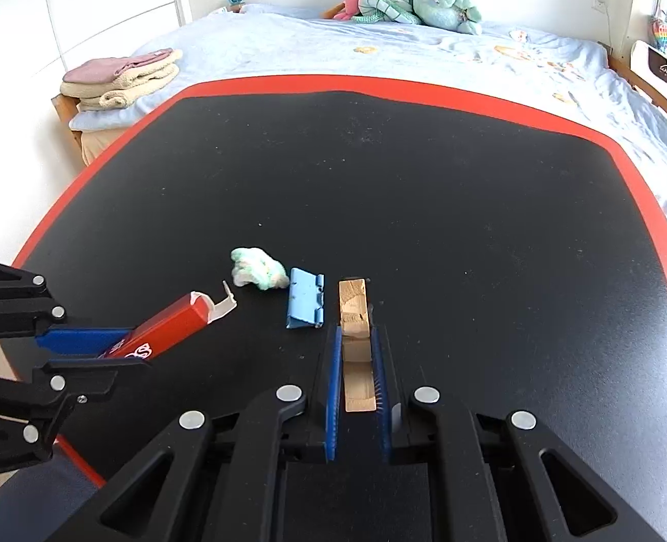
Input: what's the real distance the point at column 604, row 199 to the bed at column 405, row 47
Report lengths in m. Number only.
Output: 0.738
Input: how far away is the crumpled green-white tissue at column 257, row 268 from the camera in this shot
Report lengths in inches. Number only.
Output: 7.0
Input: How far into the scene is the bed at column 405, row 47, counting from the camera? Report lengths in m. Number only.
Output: 0.698
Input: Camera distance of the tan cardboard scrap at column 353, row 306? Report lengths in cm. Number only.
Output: 13.6
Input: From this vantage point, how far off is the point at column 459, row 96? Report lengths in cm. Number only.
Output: 34.1
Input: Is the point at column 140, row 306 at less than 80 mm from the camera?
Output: no
